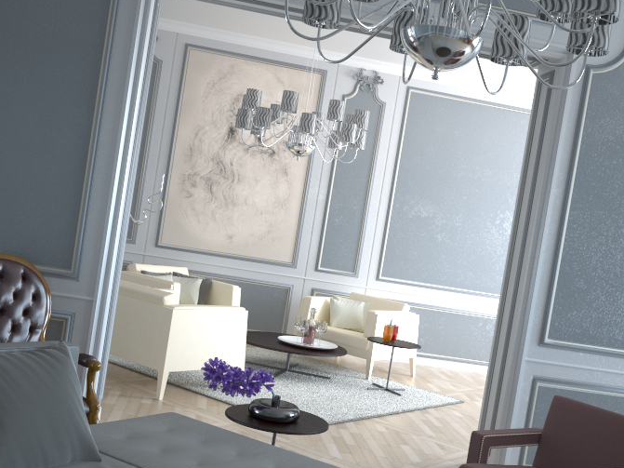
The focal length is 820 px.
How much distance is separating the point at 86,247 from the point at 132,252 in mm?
3643

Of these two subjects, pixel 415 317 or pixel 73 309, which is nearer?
pixel 73 309

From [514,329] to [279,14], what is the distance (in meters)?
1.99

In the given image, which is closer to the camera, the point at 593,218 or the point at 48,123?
the point at 48,123

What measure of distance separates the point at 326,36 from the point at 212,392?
11.2 ft

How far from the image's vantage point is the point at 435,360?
784cm

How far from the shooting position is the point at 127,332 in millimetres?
5137

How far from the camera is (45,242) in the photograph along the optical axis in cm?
386

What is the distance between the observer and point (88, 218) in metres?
3.88

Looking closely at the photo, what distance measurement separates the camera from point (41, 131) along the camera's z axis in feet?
12.6

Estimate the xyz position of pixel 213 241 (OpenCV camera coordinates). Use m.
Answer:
(-0.90, 0.07, 7.57)

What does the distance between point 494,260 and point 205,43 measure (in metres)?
3.36

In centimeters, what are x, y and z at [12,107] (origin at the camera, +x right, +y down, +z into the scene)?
(-136, -57, 383)

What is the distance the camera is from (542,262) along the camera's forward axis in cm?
414

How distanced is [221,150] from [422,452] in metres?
3.86

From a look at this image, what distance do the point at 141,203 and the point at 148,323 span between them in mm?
2635

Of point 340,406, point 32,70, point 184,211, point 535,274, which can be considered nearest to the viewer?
point 32,70

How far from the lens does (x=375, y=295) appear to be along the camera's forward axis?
25.4ft

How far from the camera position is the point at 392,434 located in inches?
192

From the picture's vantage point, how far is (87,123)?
12.7 feet

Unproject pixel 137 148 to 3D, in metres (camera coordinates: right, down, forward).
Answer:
(-0.86, -0.42, 4.12)

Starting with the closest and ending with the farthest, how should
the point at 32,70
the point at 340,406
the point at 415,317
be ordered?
the point at 32,70 → the point at 340,406 → the point at 415,317
